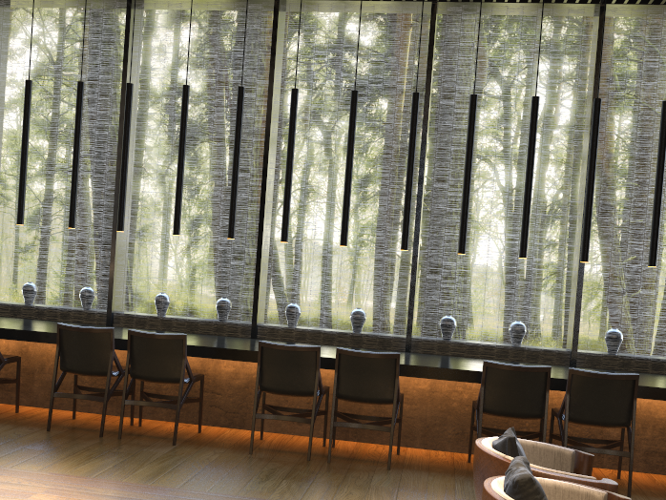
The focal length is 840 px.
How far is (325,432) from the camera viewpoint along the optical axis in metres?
6.52

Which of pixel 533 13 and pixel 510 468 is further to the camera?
pixel 533 13

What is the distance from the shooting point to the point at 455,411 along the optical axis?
22.0 ft

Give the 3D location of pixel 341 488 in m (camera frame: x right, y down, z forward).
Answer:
(0.05, 1.51, 5.31)

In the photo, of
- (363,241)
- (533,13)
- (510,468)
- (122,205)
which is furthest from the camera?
(363,241)

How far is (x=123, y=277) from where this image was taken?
863 cm

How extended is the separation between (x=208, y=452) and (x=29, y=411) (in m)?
1.94

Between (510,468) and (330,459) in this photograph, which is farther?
(330,459)

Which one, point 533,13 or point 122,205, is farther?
point 533,13

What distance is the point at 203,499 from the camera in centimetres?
479

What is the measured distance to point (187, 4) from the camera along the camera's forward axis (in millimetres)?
8431

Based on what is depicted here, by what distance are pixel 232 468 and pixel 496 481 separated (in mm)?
2718

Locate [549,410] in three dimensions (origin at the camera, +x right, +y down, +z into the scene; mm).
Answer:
(1682, 1257, 6629)

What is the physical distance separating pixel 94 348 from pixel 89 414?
1.01 meters

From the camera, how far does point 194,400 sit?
658 centimetres

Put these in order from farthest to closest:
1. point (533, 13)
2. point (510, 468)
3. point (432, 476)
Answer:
point (533, 13) → point (432, 476) → point (510, 468)

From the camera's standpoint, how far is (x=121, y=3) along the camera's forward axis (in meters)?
8.62

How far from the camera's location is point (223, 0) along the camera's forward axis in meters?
8.35

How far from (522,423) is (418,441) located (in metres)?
0.82

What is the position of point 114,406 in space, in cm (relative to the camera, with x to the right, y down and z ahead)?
(-187, 134, 709)

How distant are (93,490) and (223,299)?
364 centimetres

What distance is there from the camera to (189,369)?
20.8 feet

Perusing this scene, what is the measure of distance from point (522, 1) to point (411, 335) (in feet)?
10.5
